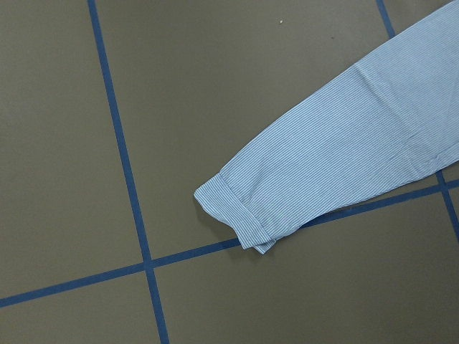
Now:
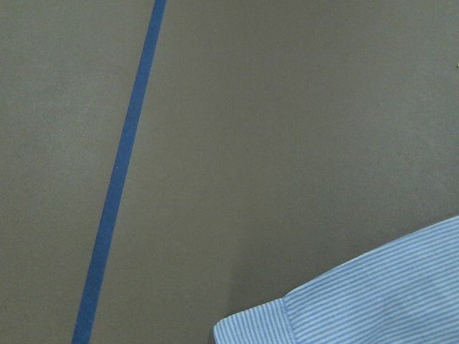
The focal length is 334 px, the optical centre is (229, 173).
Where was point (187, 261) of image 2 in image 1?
[171, 172]
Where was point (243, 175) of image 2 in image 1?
[184, 122]
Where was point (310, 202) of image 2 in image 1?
[220, 125]
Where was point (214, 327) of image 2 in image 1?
[193, 194]
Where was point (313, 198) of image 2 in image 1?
[221, 123]
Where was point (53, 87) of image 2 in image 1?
[60, 105]
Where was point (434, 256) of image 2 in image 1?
[280, 133]
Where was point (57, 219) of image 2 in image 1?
[100, 174]
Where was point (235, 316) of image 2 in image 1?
[201, 187]
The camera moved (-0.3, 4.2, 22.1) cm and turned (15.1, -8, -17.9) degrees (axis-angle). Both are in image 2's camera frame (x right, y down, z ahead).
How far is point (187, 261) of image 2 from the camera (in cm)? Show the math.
In image 1: (171, 172)
Lens distortion: small
With the camera's turn undone = (171, 172) rotated by (-15.1, 8, 17.9) degrees = (206, 249)
Parallax in x = 206 - 187 = 19 px
Pixels from centre = 206 - 229 = -23 px
Depth = (focal length * move right - pixels from centre * move ahead) / parallax = (334 * (-0.3) - (-23) * 22.1) / 19 = (-100.2 - (-508.3)) / 19 = 408.1 / 19 = 21.5 cm
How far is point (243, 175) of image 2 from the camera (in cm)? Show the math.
In image 1: (184, 122)
Lens distortion: small
With the camera's turn undone = (184, 122) rotated by (-15.1, 8, 17.9) degrees = (235, 205)
Parallax in y = 205 - 175 = 30 px
Pixels from centre = 205 - 173 = 32 px
Depth = (focal length * move down - pixels from centre * move ahead) / parallax = (334 * 4.2 - 32 * 22.1) / 30 = (1402.8 - 707.2) / 30 = 695.6 / 30 = 23.2 cm
